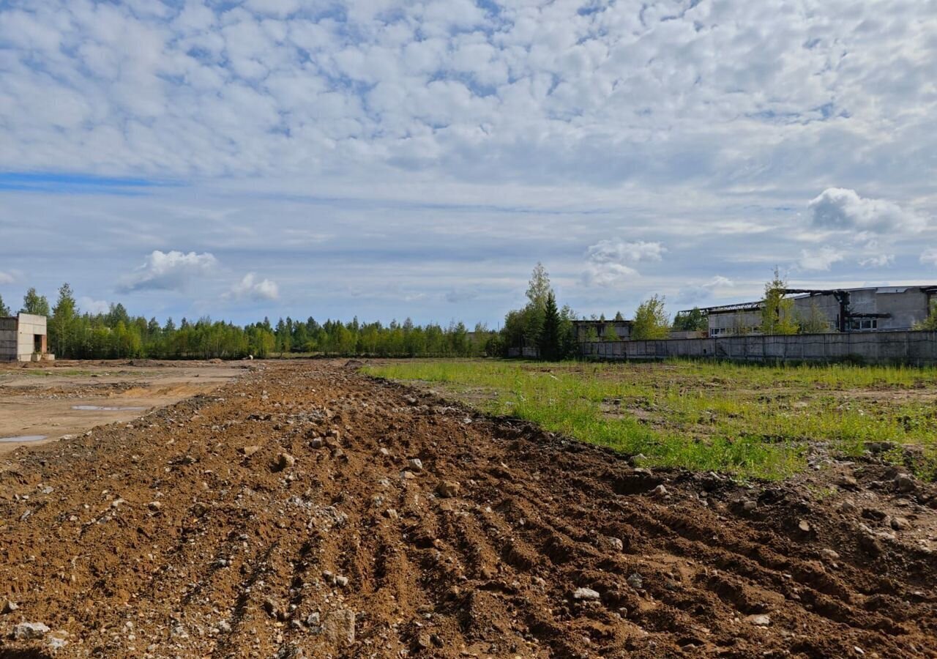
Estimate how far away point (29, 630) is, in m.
3.801
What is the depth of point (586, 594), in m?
4.449
